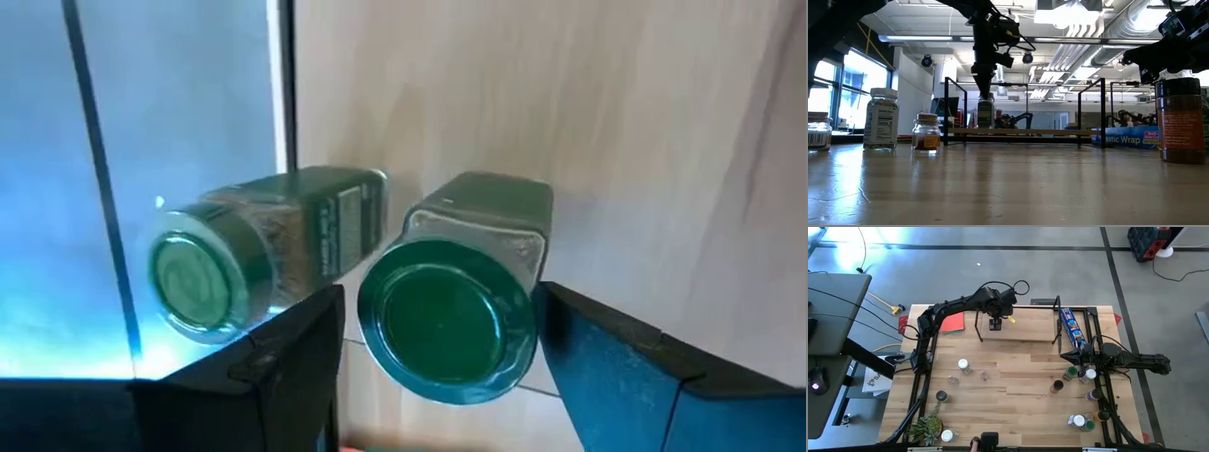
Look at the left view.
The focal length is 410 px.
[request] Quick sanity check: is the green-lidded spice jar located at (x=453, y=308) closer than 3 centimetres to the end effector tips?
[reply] Yes.
